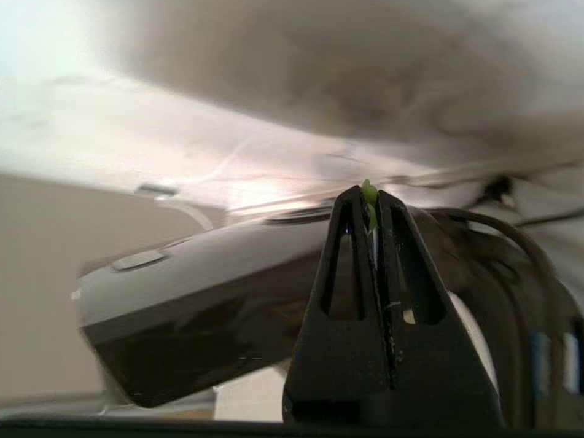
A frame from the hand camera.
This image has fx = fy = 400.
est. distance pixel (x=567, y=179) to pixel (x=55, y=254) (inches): 44.3
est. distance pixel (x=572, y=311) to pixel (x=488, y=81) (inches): 8.0
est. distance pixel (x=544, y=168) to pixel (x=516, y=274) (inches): 6.8
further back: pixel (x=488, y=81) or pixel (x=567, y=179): pixel (x=567, y=179)
